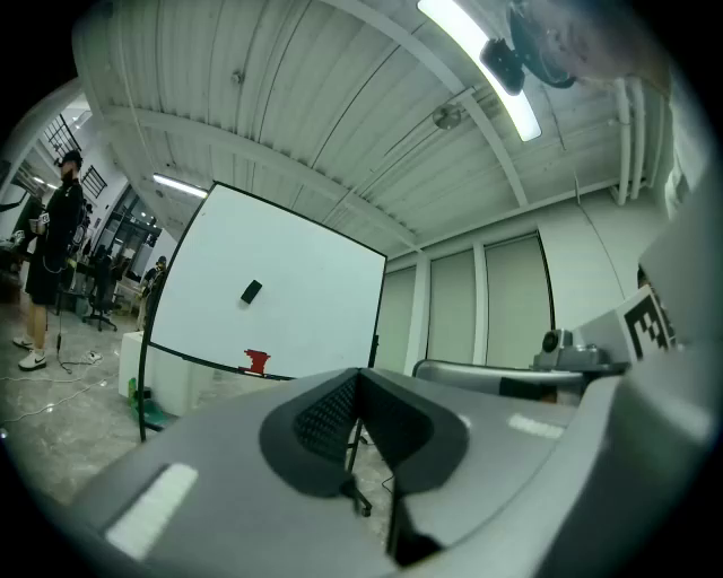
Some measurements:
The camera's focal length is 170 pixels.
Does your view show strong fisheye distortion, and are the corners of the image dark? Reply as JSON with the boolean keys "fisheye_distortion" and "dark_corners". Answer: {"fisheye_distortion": true, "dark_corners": true}
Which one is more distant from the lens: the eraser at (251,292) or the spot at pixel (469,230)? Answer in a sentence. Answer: In terms of distance to the camera, between the eraser at (251,292) and the spot at pixel (469,230) the larger belongs to the spot at pixel (469,230).
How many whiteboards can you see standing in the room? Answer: There is one whiteboard.
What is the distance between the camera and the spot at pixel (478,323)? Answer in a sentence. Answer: The spot at pixel (478,323) appears at a camera distance of 163.8 centimetres.
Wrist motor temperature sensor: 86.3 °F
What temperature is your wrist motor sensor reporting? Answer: 86.3 °F
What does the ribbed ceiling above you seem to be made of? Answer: Corrugated metal, painted white
